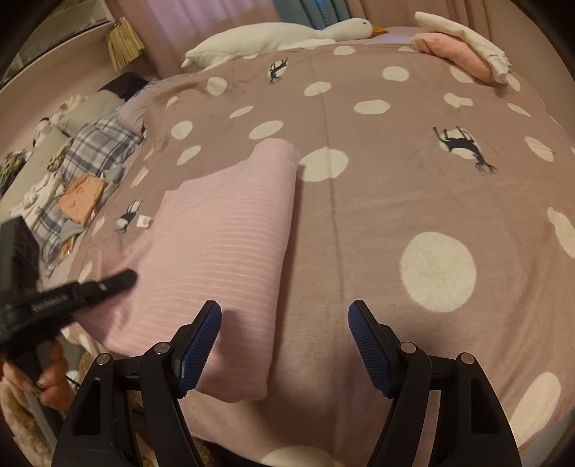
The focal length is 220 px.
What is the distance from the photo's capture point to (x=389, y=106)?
30.6 centimetres

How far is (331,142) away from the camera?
0.912 ft

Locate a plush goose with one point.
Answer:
[280, 36]

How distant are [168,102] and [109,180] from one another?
1.138 feet

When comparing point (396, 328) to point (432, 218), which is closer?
point (396, 328)

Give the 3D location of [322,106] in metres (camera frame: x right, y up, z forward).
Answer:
(0.070, 0.278, 0.372)

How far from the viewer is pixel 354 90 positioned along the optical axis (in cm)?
37.9

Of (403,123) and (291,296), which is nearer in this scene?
(291,296)

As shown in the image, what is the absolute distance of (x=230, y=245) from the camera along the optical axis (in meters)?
0.163

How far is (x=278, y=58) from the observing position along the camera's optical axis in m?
0.501

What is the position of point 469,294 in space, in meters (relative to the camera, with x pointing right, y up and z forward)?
(0.137, -0.036, 0.122)

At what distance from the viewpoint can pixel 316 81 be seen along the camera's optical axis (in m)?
0.444

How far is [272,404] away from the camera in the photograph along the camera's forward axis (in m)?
0.128

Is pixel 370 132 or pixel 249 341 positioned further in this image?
pixel 370 132

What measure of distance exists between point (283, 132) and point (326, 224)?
0.227 meters

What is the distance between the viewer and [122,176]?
63.0 cm

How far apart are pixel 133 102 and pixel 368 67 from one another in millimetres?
1060

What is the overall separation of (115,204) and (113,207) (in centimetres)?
1.1
